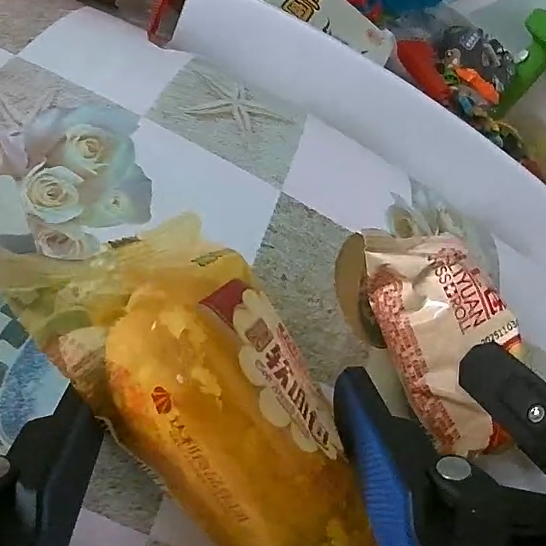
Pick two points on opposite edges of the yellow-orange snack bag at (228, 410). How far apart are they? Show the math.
Physical span ≈ 4.1 cm
Edge pixels: (155, 471), (300, 352)
Span in pixels = √((300 - 155)² + (471 - 352)²) = 188 px
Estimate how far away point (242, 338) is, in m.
0.10
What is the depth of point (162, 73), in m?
0.20
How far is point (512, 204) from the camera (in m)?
0.25
